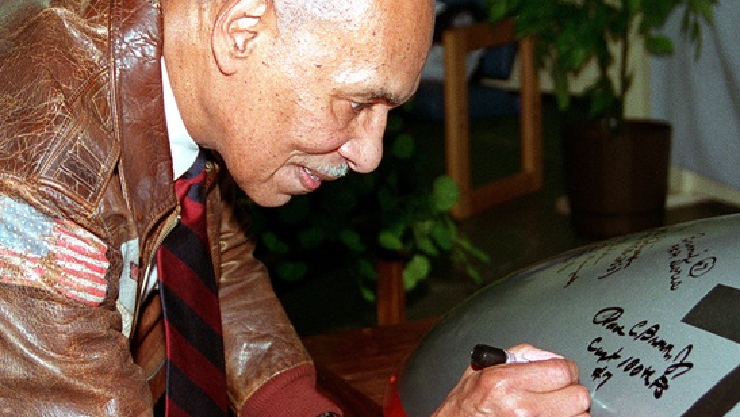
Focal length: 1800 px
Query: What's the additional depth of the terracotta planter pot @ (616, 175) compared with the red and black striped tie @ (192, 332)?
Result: 7.8 feet
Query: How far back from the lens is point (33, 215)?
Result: 4.0 feet
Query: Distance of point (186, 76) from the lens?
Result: 4.3 feet
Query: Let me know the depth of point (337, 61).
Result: 4.1 feet
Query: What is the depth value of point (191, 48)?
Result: 4.3 feet
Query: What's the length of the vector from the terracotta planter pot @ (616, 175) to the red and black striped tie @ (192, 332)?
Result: 8.1 feet
